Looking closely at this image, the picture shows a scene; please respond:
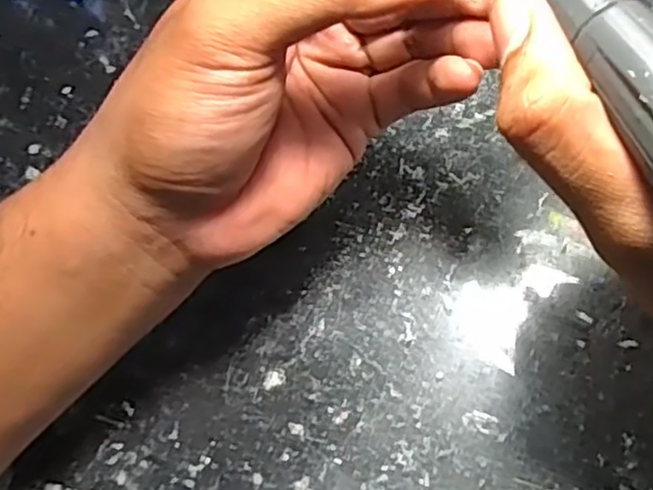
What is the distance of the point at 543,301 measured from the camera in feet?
0.840

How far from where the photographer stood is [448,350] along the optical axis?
260mm

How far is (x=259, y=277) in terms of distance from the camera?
0.956 ft

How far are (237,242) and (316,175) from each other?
3.3 cm

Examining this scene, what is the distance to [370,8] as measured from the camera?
17.2 centimetres

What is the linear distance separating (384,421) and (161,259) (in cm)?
10.0

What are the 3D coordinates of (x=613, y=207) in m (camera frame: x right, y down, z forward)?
(0.058, -0.007, 0.127)

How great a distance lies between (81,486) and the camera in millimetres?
282

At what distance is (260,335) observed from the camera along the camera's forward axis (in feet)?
0.929

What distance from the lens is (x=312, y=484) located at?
25.9cm

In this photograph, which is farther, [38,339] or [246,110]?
[38,339]

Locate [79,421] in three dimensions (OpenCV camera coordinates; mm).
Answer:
(-87, 64, 291)

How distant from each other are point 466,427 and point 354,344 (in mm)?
54

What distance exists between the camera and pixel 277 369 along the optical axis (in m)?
0.277

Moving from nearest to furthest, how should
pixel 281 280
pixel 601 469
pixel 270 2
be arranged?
pixel 270 2, pixel 601 469, pixel 281 280

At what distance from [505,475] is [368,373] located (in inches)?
2.47

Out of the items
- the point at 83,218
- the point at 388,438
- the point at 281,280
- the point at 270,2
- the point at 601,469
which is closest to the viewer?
the point at 270,2

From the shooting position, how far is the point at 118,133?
0.197 meters

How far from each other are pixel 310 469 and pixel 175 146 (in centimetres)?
13.4

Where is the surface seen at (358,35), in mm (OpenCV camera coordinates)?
(11, -70, 218)

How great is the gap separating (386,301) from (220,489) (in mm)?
87

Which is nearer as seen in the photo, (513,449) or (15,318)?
(15,318)
